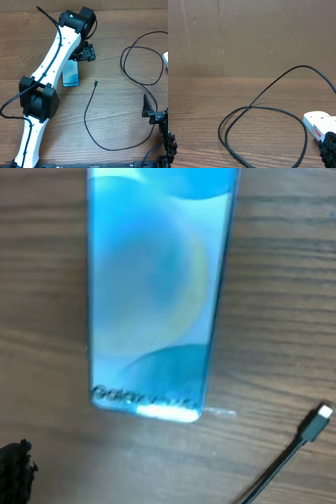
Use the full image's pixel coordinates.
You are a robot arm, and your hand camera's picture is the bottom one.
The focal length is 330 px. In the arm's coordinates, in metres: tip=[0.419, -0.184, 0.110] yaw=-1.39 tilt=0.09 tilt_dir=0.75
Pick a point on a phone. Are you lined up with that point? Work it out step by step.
Phone: pixel (151, 303)
Going straight down, the gripper lands at: (194, 338)
Offset right in the picture ~ -0.026 m
Offset up in the picture ~ 0.021 m
Picture right, in the arm's axes = (cos(yaw), sin(yaw)) = (cos(-1.39), sin(-1.39)) = (0.180, -0.984)
Picture up, in the arm's axes = (-sin(yaw), cos(yaw)) = (0.984, 0.180)
Move = offset right * picture right + offset up * picture up = -0.026 * (0.180, -0.984) + 0.021 * (0.984, 0.180) = (0.016, 0.029) m
Goal = tip + move = (0.419, -0.184) + (0.016, 0.029) = (0.435, -0.155) m
Distance to move = sqrt(0.016**2 + 0.029**2) = 0.033 m
Lined up (within 0.02 m)? 0.033 >= 0.02, so no
